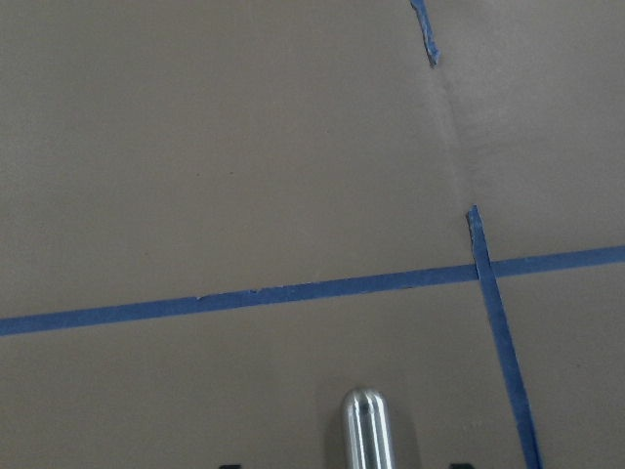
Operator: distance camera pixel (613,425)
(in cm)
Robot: 23.8 cm.
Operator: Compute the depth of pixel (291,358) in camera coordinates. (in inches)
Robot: 9.8 in.
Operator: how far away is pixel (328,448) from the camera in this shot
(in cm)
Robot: 23.4 cm.
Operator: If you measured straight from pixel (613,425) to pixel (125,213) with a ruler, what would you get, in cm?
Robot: 29.8 cm.
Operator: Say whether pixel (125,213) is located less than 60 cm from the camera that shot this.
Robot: Yes.
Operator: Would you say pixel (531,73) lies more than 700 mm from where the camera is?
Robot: No.
